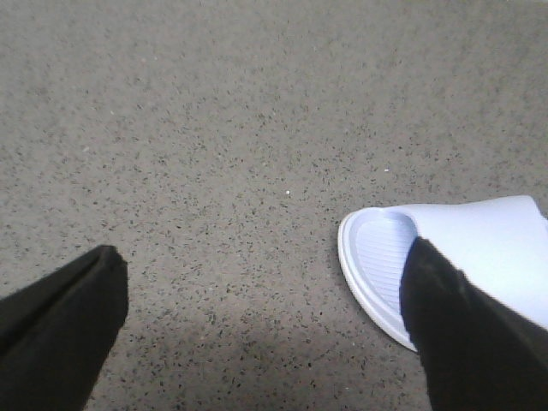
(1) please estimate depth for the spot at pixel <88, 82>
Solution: 15.2 inches
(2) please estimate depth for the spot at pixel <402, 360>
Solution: 10.3 inches
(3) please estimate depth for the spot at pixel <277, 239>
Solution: 12.0 inches
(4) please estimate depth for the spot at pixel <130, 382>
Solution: 9.6 inches
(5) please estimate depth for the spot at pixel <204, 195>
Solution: 12.7 inches
